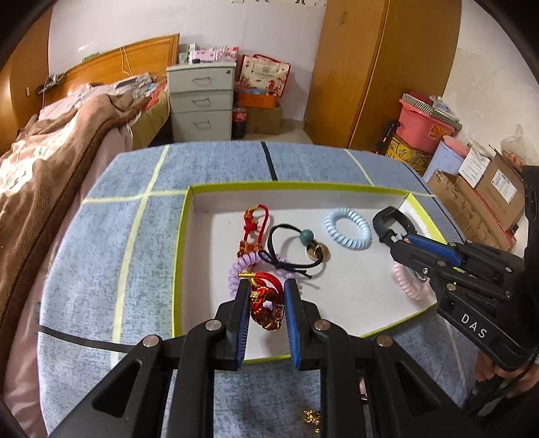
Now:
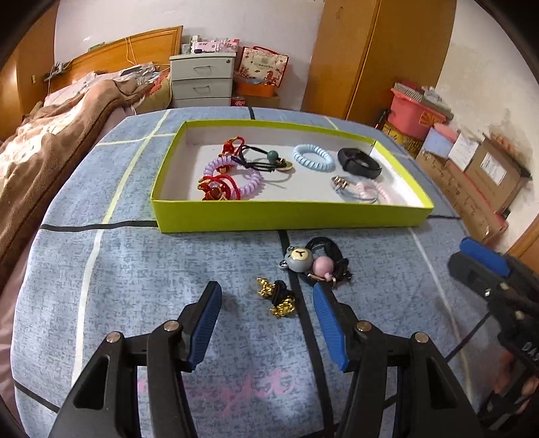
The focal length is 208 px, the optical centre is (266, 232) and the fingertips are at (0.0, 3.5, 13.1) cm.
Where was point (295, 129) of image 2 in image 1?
[324, 189]
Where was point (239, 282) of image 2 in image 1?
[285, 414]
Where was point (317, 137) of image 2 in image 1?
[349, 195]
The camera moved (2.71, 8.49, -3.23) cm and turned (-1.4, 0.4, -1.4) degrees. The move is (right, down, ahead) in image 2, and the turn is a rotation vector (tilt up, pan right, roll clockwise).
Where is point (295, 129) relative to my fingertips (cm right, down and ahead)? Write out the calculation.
In image 1: (324, 189)
Lens distortion: too large to triangulate
Depth by eye: about 24.5 cm
Right of the camera: about 3.8 cm
Down from the camera: about -13.3 cm
Offset = (right, down, depth) - fingertips = (3.8, -13.3, 24.5) - (0.0, 3.5, 13.1) = (3.8, -16.8, 11.4) cm
Between the fingers? no
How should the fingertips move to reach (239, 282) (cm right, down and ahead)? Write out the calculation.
In image 1: (285, 414)
Lens distortion: too large to triangulate
Depth by eye: about 13.3 cm
Right of the camera = (x - centre x) * depth / focal length = (239 - 266) * 13.3 / 208 = -1.7 cm
Down from the camera = (y - centre y) * depth / focal length = (282 - 232) * 13.3 / 208 = 3.2 cm
Offset = (right, down, depth) - fingertips = (-1.7, 3.2, 13.3) - (0.0, 3.5, 13.1) = (-1.7, -0.3, 0.2) cm
Between the fingers? yes
